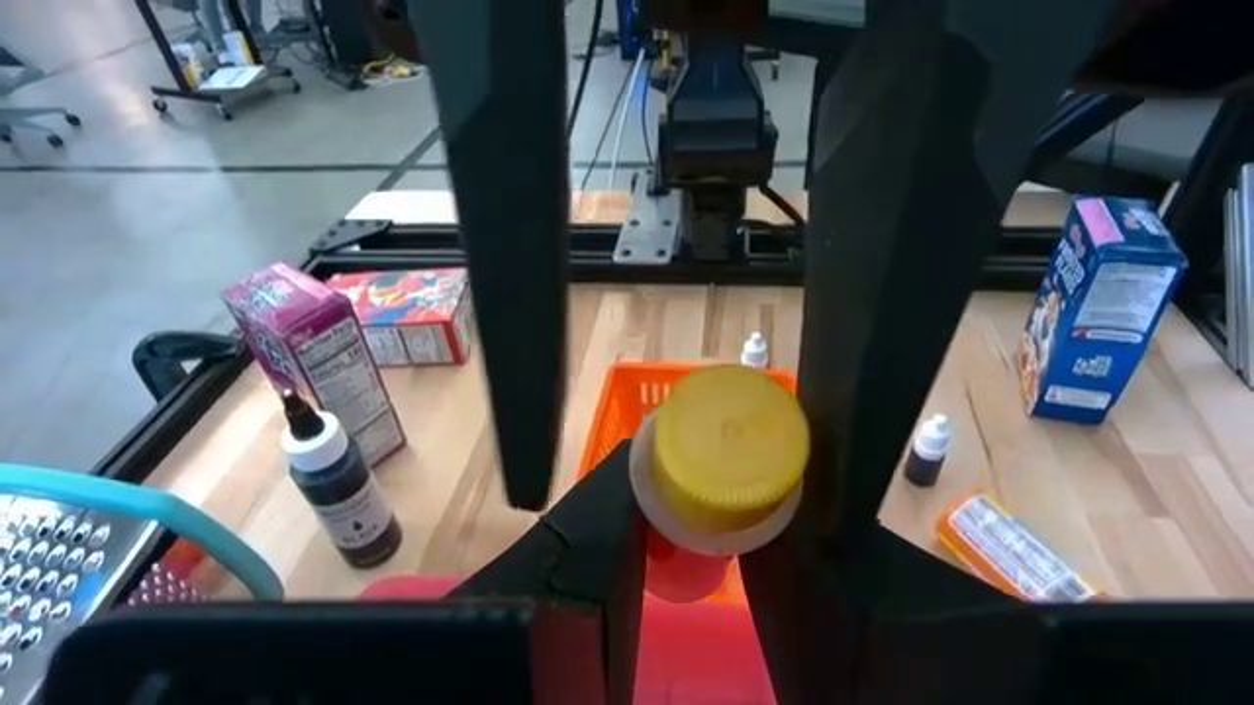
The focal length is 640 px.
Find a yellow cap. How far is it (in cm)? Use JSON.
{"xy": [729, 422], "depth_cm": 6.6}
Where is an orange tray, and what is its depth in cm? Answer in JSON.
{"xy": [637, 384], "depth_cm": 38.8}
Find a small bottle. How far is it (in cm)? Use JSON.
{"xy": [334, 476], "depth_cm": 31.1}
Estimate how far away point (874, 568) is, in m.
0.065
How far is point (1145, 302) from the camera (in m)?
0.343
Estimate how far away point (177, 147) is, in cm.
334.3
